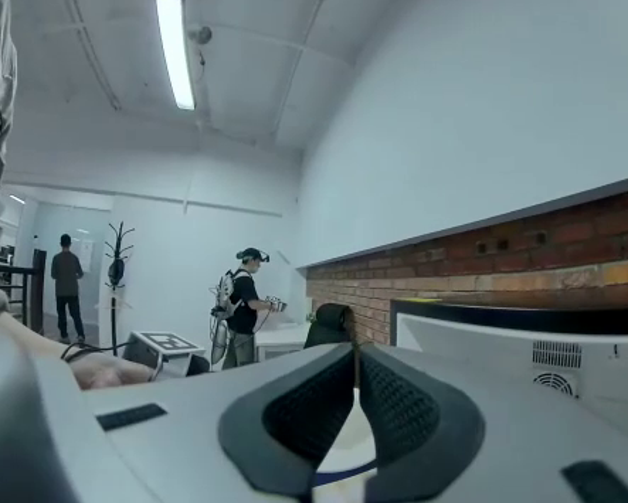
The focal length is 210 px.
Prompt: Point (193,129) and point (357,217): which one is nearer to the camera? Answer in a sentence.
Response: It looks like point (357,217) is nearer.

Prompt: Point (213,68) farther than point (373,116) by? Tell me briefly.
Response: 0.63m.

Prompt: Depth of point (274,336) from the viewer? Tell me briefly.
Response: About 1.83m.

